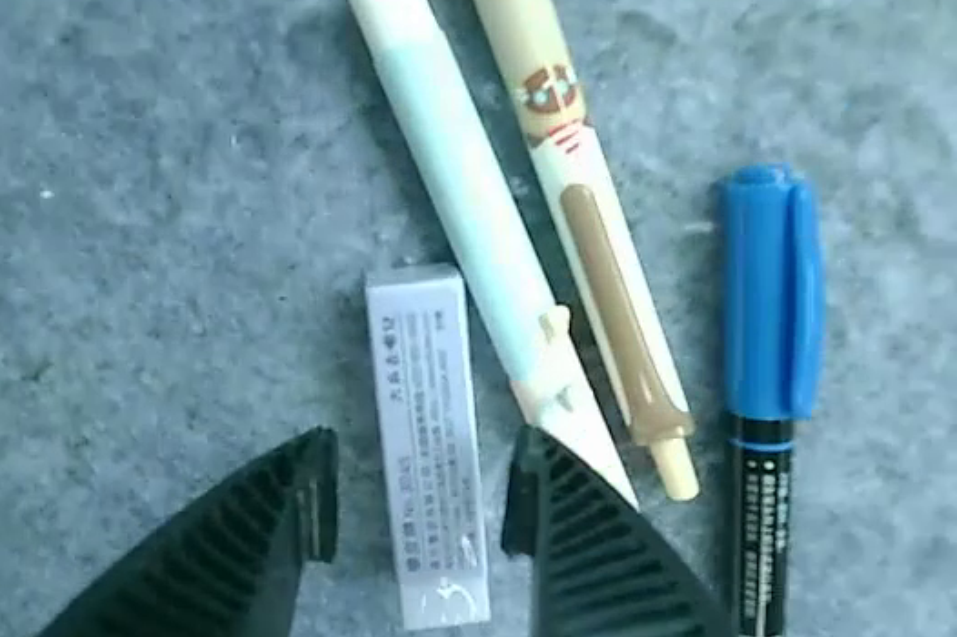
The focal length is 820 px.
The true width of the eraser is 15 millimeters.
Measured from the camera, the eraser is 132 millimeters away.
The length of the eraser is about 60 millimeters.
